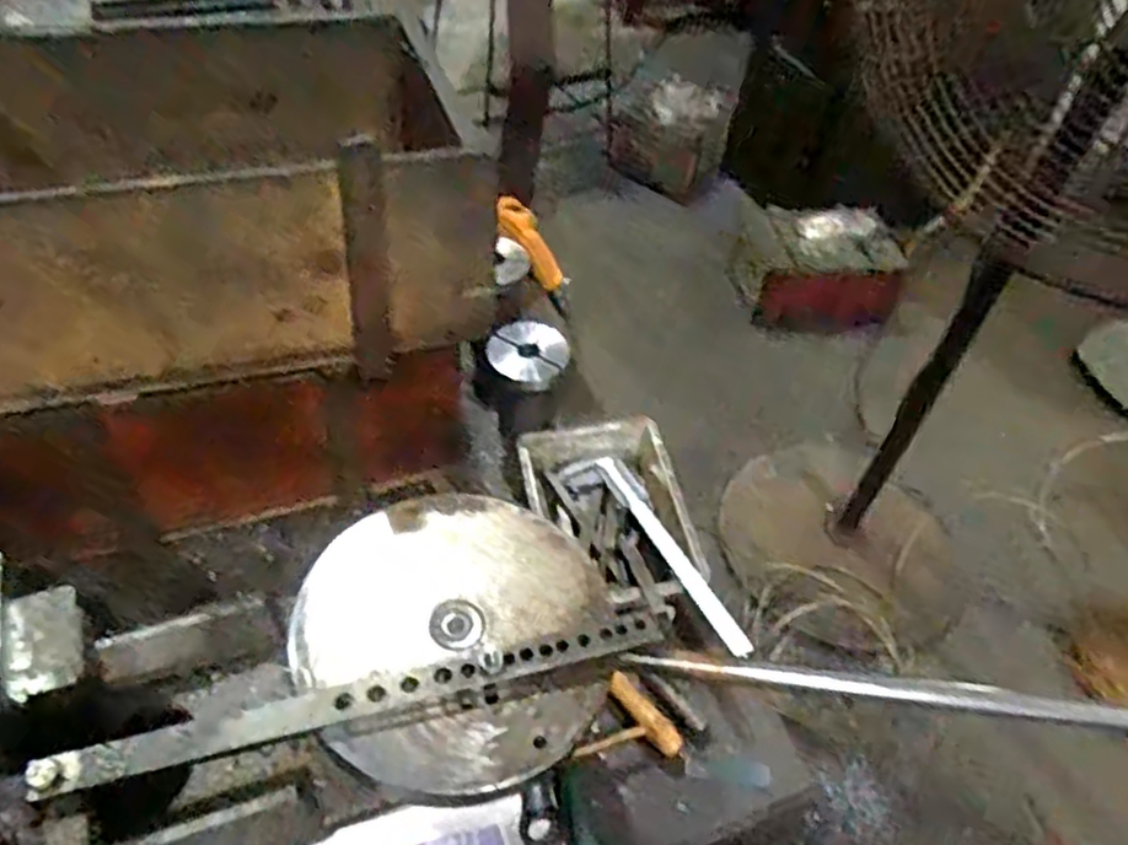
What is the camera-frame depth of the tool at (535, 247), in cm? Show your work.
Opposite edges: (495, 206), (568, 303)
True span parallel to the image plane ≈ 13.4 cm
Span in pixels = √((568 - 495)² + (303 - 206)²) = 121 px
Focal length ≈ 850 px
Distance = focal length × true span / span in pixels = 850 × 13.4 / 121 = 94.1 cm
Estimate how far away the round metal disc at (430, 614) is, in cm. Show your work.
Opposite edges: (292, 680), (606, 680)
True span parallel to the image plane ≈ 18.7 cm
Span in pixels = 606 - 292 = 314 px
Distance = focal length × true span / span in pixels = 850 × 18.7 / 314 = 50.6 cm
